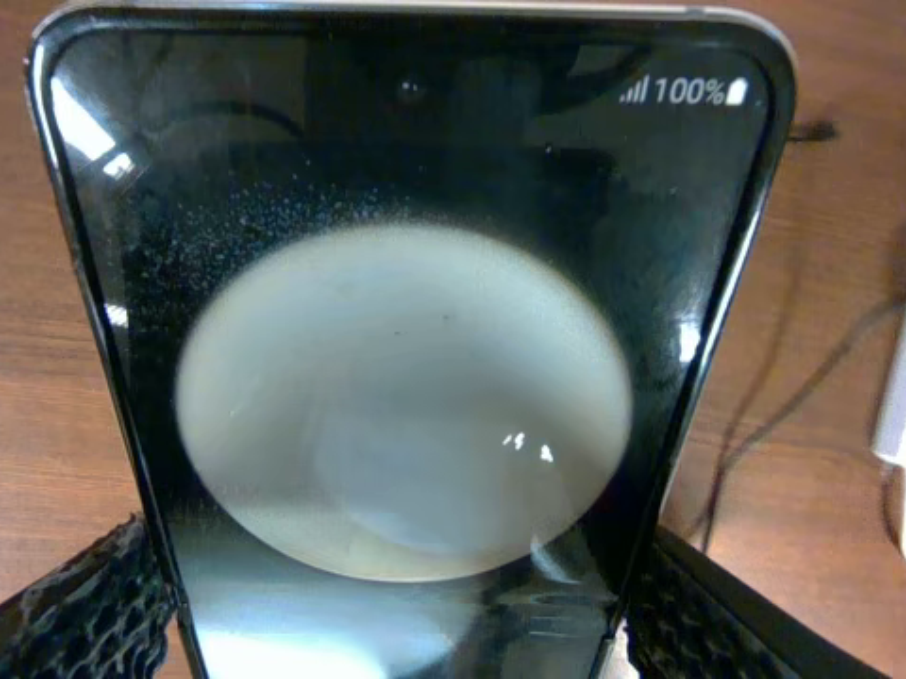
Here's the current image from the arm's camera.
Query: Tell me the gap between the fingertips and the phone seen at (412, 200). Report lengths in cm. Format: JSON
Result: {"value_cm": 5.9}
